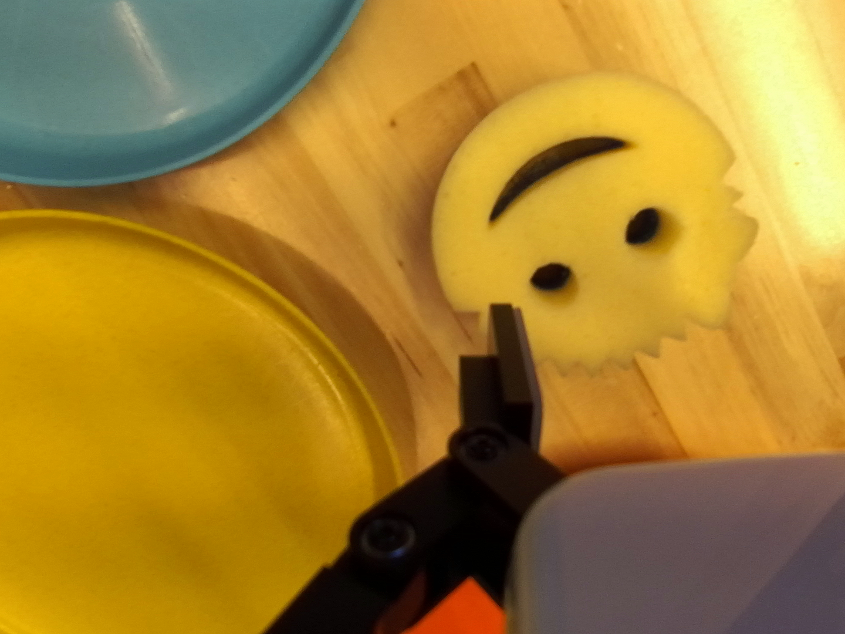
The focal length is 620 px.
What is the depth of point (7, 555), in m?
0.29
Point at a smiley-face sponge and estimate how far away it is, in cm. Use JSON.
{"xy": [605, 211], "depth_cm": 20.3}
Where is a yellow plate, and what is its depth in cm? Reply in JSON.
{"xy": [124, 422], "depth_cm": 27.1}
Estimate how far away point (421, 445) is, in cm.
27.4
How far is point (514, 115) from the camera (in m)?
0.20
